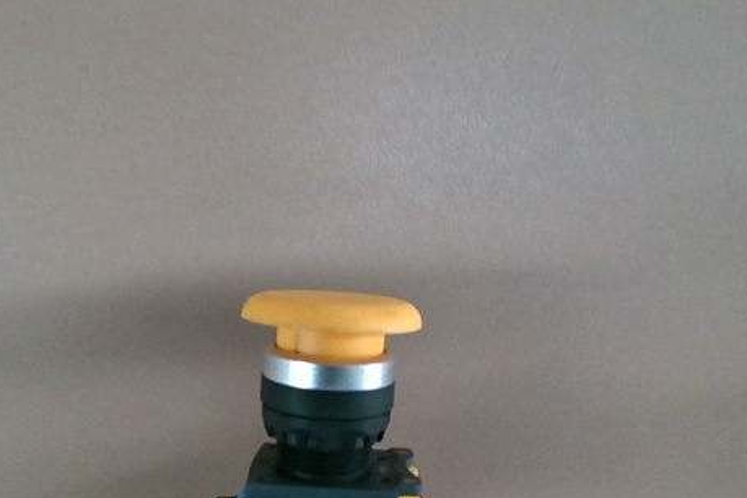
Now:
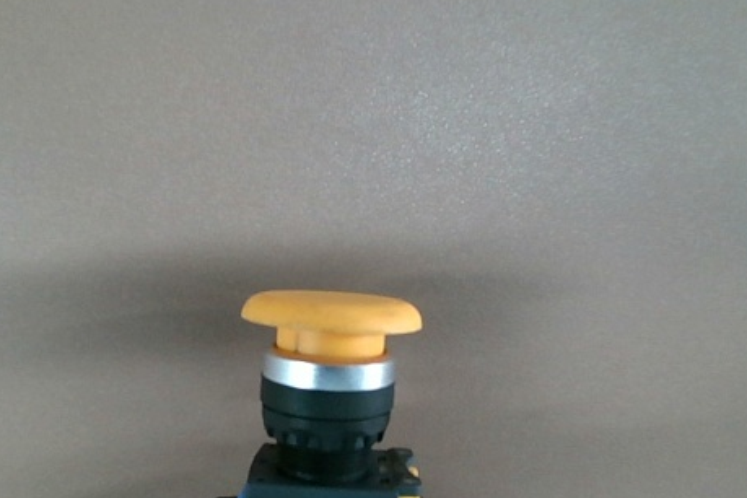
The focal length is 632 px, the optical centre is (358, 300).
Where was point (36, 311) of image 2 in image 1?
[87, 331]
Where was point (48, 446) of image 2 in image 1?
[95, 442]
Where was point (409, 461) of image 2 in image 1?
on the gripper
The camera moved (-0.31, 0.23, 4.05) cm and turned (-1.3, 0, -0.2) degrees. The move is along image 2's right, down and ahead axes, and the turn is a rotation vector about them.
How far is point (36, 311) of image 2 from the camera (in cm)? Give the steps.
In image 1: (87, 331)
Lens distortion: small
With the camera's turn undone = (87, 331) rotated by (1.3, 0, 0.2) degrees = (87, 316)
Parallax in x = 87 - 36 = 51 px
Pixels from centre = 87 - 358 = -271 px
Depth = (focal length * move right - pixels from centre * move ahead) / parallax = (632 * (-0.31) - (-271) * 4.05) / 51 = (-195.92 - (-1097.55)) / 51 = 901.63 / 51 = 17.7 cm
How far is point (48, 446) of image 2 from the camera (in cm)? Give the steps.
In image 1: (95, 442)
Lens distortion: small
With the camera's turn undone = (95, 442) rotated by (1.3, 0, 0.2) degrees = (96, 426)
Parallax in x = 96 - 48 = 48 px
Pixels from centre = 96 - 358 = -262 px
Depth = (focal length * move right - pixels from centre * move ahead) / parallax = (632 * (-0.31) - (-262) * 4.05) / 48 = (-195.92 - (-1061.1)) / 48 = 865.18 / 48 = 18.0 cm
